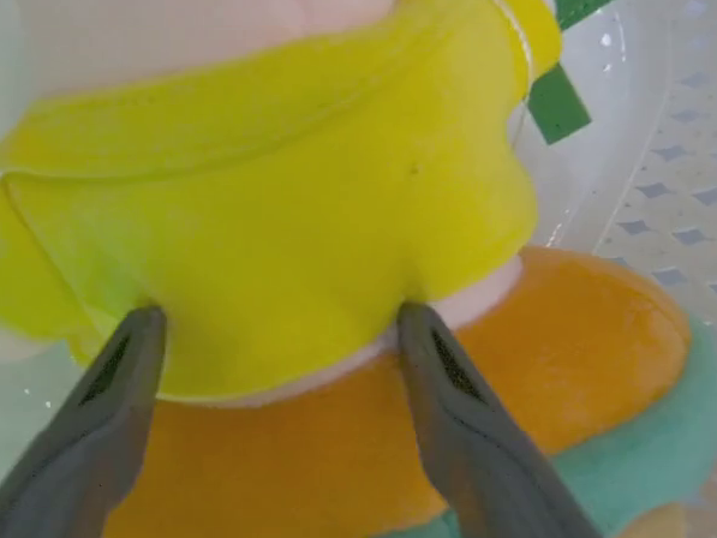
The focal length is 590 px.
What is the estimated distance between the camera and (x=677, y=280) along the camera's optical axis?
173mm

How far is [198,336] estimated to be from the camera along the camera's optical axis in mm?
105

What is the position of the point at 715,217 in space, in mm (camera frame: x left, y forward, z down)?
(-99, 175, -14)

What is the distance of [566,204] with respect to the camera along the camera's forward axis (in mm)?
203

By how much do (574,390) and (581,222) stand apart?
10.4cm

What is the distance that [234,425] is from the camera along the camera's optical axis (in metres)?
0.11

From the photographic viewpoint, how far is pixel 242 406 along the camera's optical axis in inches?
4.31

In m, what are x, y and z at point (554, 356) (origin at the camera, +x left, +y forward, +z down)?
(-0.036, 0.114, 0.016)

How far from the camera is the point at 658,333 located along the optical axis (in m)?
0.12

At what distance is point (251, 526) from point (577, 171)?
0.16 metres

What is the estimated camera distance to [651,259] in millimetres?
182

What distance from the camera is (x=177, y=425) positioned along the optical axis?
10.8 centimetres

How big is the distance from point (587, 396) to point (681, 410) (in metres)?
0.02

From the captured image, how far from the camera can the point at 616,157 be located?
0.20 meters

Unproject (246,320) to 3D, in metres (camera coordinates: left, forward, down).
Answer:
(0.021, 0.105, 0.009)

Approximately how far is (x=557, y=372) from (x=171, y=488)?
7.3 centimetres

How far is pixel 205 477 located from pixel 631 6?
19.1 centimetres
